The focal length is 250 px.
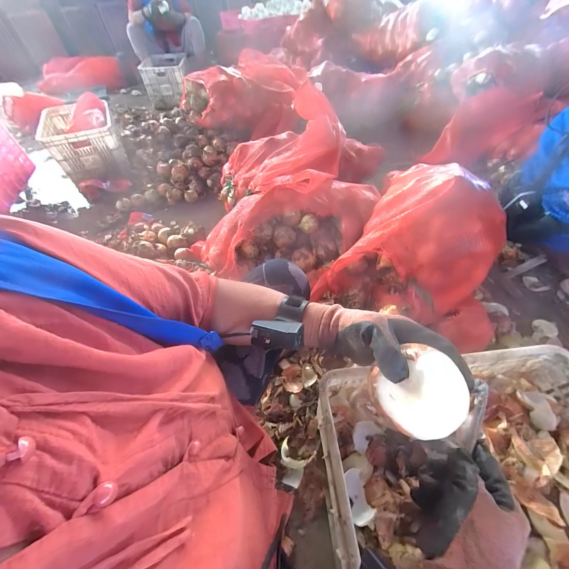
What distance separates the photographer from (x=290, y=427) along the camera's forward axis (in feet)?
2.163

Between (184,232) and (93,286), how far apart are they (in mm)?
968

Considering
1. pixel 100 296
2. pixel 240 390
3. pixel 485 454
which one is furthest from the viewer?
pixel 240 390

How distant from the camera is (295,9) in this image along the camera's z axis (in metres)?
1.959

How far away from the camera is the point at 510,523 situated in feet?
0.714

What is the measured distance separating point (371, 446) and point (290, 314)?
361mm

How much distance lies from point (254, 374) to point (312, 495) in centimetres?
43.4

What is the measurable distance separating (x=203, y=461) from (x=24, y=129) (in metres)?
2.349

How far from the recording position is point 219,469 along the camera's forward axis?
23.3cm

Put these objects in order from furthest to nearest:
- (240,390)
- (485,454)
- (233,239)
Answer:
(233,239), (240,390), (485,454)

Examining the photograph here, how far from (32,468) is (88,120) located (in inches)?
66.70

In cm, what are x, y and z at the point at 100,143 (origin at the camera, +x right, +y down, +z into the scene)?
(-90.9, -69.7, 121.7)

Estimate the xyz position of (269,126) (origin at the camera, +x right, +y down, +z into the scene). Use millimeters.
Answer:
(-85, -929, 1441)

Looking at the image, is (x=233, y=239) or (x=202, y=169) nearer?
(x=233, y=239)

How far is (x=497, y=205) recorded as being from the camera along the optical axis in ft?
2.466

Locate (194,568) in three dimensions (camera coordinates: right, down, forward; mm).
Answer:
(-63, 198, 172)

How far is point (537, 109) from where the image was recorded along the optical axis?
4.002ft

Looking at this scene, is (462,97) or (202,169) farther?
(462,97)

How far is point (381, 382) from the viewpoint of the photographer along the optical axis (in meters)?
0.264

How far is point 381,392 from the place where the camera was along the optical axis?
0.261 metres

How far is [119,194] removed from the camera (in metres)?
1.271

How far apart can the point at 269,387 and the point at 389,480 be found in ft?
1.192

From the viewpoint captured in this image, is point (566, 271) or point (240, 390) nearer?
point (240, 390)
